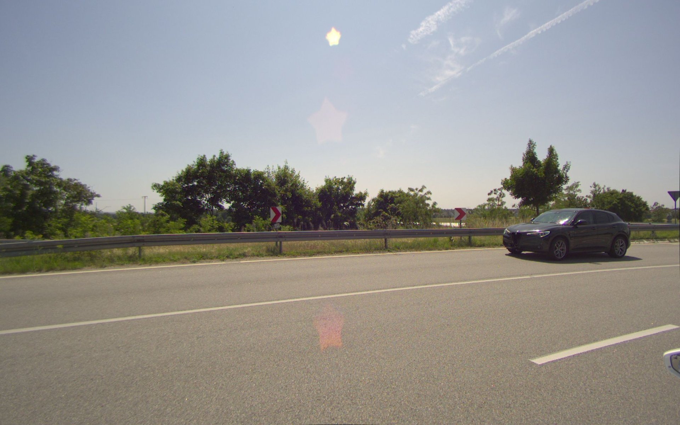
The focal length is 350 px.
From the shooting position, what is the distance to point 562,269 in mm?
9110

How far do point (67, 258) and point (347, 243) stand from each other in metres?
8.79

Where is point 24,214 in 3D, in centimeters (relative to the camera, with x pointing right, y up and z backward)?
(-1559, 4, -1707)

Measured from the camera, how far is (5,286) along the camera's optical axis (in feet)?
20.2

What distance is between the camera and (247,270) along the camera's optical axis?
8.21 meters

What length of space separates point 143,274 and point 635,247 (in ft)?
57.7

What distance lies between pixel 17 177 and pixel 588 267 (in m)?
24.7

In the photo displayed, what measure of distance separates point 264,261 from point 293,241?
4385 mm

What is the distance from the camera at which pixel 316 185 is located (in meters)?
34.3

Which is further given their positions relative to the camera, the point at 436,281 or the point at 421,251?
the point at 421,251

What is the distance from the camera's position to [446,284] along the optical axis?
720 centimetres

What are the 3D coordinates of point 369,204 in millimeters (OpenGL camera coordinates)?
(2879, 1135, -37607)

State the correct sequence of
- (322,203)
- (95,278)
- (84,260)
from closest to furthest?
(95,278), (84,260), (322,203)

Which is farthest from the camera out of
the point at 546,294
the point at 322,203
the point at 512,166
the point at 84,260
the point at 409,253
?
the point at 322,203

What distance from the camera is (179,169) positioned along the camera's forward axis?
2728cm

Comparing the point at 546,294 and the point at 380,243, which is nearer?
the point at 546,294

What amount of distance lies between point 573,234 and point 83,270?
13949 millimetres

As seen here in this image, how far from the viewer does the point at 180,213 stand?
83.4 ft

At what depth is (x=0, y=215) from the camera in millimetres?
17529

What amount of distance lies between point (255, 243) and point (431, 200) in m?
16.9

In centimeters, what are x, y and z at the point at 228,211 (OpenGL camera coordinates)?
(-930, 25, -2853)

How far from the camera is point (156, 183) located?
81.7ft
